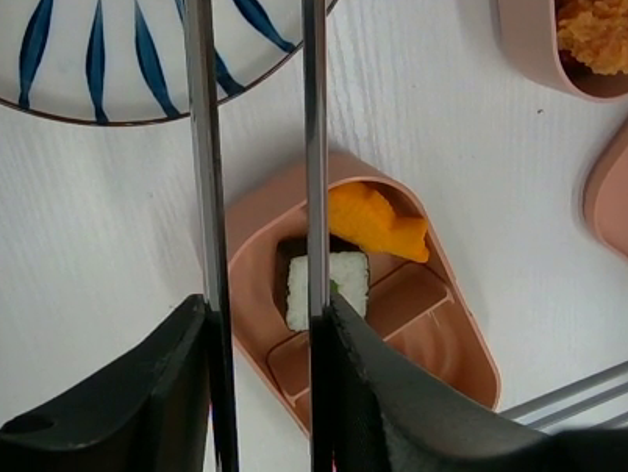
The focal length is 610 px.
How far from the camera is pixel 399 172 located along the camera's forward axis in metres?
0.311

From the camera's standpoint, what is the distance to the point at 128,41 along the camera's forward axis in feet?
0.760

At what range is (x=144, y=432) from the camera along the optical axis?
2.86 inches

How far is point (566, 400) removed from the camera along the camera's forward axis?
0.436m

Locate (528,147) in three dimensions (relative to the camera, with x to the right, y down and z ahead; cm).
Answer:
(11.3, -4.7, 33.4)

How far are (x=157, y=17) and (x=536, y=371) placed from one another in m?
0.324

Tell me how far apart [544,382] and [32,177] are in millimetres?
344

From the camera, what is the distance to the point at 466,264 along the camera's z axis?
0.352m

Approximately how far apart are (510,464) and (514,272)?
0.345 meters

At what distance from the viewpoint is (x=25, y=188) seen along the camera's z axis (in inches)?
9.70

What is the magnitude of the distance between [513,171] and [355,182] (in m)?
0.112

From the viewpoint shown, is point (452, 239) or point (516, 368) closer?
point (452, 239)

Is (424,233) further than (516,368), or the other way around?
(516,368)

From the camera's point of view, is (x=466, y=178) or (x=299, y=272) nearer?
(x=299, y=272)

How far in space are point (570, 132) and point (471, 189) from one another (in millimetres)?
64

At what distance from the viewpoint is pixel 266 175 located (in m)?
0.285

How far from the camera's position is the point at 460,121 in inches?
12.26

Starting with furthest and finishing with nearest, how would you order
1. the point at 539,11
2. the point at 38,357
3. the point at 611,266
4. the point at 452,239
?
the point at 611,266, the point at 452,239, the point at 38,357, the point at 539,11

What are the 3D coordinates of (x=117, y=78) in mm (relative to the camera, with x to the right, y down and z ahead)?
(-78, -62, 235)

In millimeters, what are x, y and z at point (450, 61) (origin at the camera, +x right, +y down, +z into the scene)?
(65, -83, 296)

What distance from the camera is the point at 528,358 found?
1.326ft

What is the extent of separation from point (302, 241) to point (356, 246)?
0.026m

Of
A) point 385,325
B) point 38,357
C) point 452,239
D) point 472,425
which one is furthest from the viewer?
point 452,239
